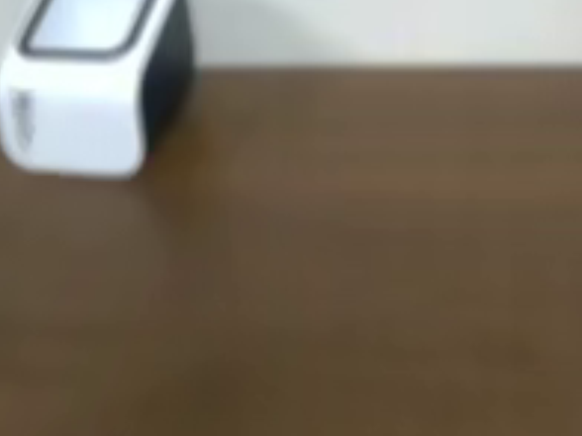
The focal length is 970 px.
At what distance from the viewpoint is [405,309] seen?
0.436 m

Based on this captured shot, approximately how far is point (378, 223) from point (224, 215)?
8.4 centimetres

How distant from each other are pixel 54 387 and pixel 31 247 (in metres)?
0.114

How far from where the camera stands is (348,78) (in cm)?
63.1

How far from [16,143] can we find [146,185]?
0.263 feet

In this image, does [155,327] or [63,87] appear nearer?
[155,327]

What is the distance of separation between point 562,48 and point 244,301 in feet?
0.934

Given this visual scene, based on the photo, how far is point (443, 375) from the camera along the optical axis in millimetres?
399

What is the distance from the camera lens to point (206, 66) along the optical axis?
666 mm

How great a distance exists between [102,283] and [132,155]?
0.313 feet

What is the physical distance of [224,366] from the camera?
41.8cm

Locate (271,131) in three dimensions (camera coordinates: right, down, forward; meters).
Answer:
(-0.011, -0.052, 0.583)

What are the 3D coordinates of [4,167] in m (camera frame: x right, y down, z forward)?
(-0.171, -0.030, 0.585)

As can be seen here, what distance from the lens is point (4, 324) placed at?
460 mm

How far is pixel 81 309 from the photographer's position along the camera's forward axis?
1.515 feet

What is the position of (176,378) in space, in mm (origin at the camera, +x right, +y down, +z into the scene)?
(-49, 69, 417)

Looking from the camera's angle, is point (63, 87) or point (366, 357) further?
point (63, 87)

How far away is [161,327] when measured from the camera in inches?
17.50

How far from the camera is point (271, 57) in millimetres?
651

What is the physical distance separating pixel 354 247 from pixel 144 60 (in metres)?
0.159
